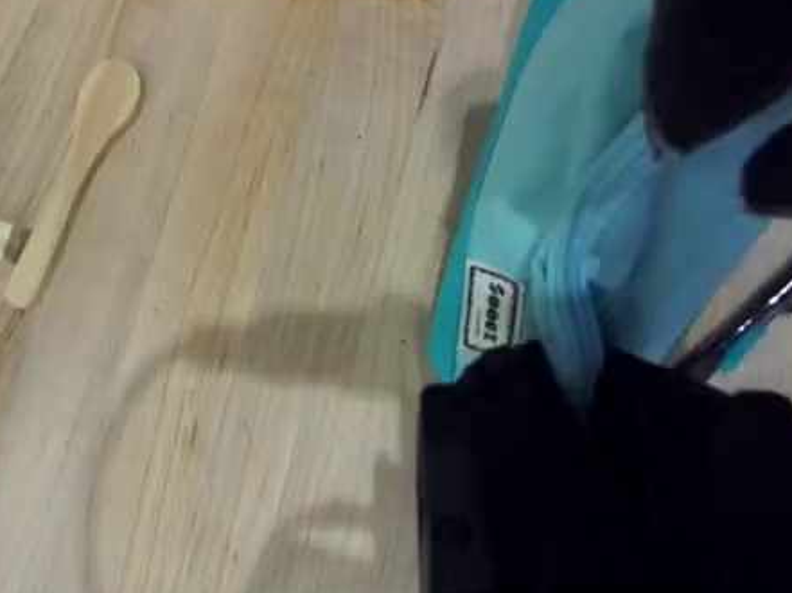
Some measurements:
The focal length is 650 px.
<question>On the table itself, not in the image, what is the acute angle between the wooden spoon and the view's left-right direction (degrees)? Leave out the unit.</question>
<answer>73</answer>
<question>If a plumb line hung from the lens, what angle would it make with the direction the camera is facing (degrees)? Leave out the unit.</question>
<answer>9</answer>
